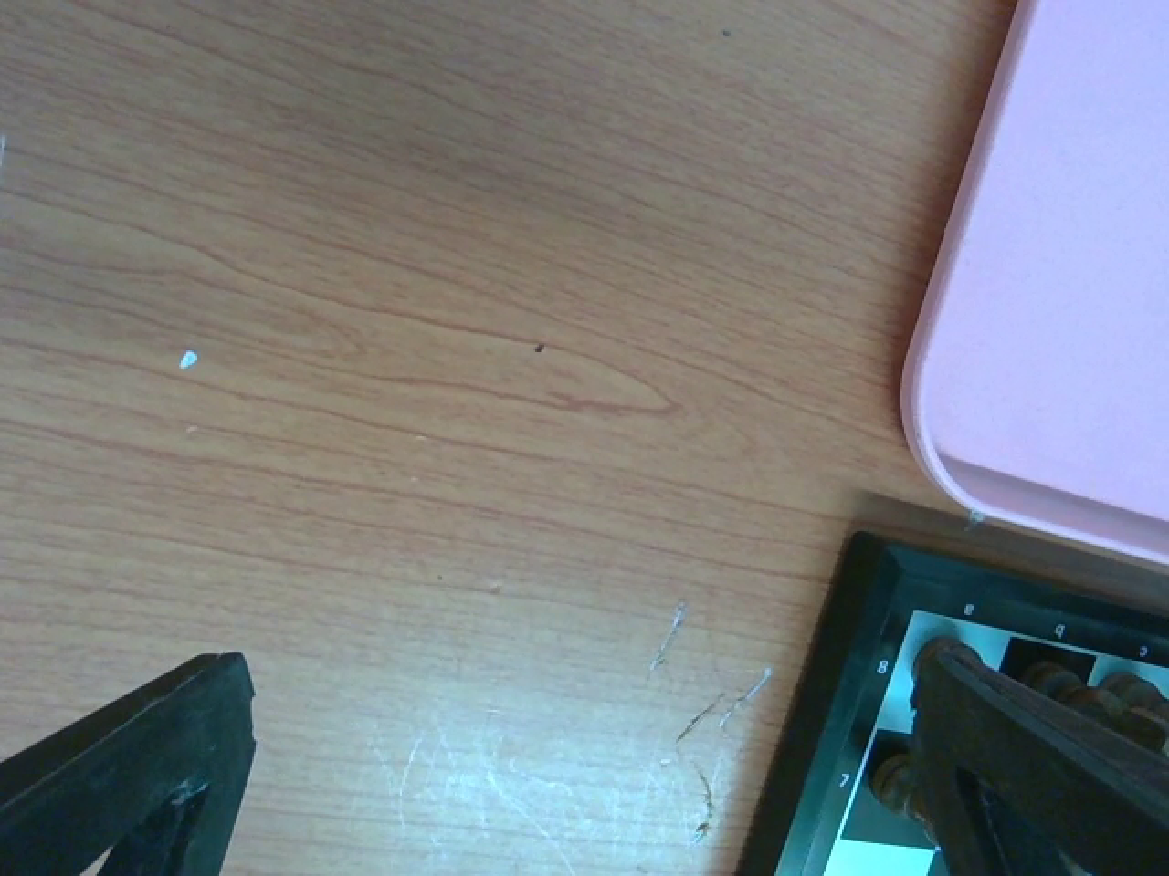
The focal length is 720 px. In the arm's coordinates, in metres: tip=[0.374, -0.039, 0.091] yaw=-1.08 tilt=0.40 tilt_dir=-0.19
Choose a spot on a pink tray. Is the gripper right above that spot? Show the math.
Pink tray: pixel (1036, 373)
Going straight down, the gripper lands at: (499, 549)
Error right in the image: about 0.148 m
Error up in the image: about 0.040 m
Image right, in the arm's axes = (cos(yaw), sin(yaw)) = (cos(-1.08), sin(-1.08)) = (0.471, -0.882)
Image up, in the arm's axes = (-sin(yaw), cos(yaw)) = (0.882, 0.471)
Move = error right * image right + error up * image up = 0.148 * (0.471, -0.882) + 0.040 * (0.882, 0.471) = (0.105, -0.112) m
Goal = tip + move = (0.374, -0.039) + (0.105, -0.112) = (0.479, -0.151) m
Length of the move = sqrt(0.105^2 + (-0.112)^2) = 0.154 m
Lined up (within 0.02 m)? 0.154 >= 0.02, so no
